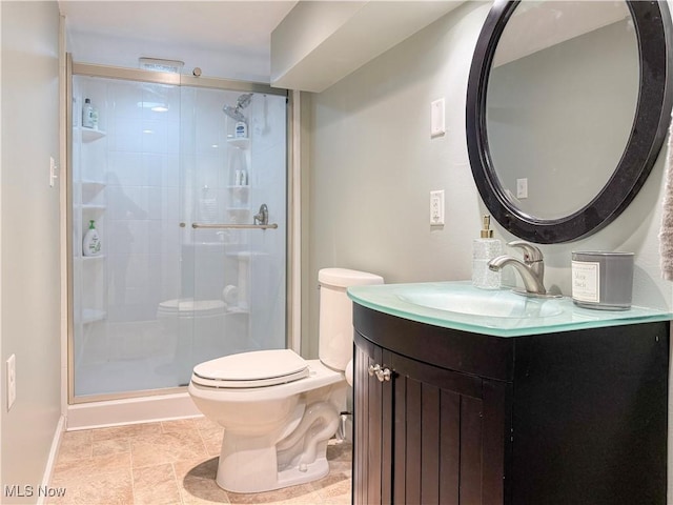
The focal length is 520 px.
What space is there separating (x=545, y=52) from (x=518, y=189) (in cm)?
39

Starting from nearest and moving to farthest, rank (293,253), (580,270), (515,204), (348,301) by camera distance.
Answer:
1. (580,270)
2. (515,204)
3. (348,301)
4. (293,253)

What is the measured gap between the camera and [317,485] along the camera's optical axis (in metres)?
2.16

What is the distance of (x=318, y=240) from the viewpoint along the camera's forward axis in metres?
3.11

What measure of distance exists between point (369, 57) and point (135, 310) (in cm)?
203

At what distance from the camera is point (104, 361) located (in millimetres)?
3074

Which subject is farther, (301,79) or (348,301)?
(301,79)

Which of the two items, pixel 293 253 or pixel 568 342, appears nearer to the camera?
pixel 568 342

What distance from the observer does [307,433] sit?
88.5 inches

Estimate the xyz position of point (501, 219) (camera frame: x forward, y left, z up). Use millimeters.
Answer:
(1573, -499, 100)

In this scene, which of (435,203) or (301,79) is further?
(301,79)

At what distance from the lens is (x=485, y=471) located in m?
0.98

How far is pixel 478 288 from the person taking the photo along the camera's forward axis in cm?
154

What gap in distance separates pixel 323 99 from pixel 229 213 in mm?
899

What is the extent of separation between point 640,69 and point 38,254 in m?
1.95

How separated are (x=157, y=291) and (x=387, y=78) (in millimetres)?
1901

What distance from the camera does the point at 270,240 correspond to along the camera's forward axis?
3285 mm

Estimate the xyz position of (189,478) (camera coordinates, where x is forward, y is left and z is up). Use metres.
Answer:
(2.19, 0.62, -0.95)

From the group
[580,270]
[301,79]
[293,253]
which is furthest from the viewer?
[293,253]

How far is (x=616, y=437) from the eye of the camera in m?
1.06

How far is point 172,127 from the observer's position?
3.12m

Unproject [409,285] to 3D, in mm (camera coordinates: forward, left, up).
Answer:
(1622, -229, -104)

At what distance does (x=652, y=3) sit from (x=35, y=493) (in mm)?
2247
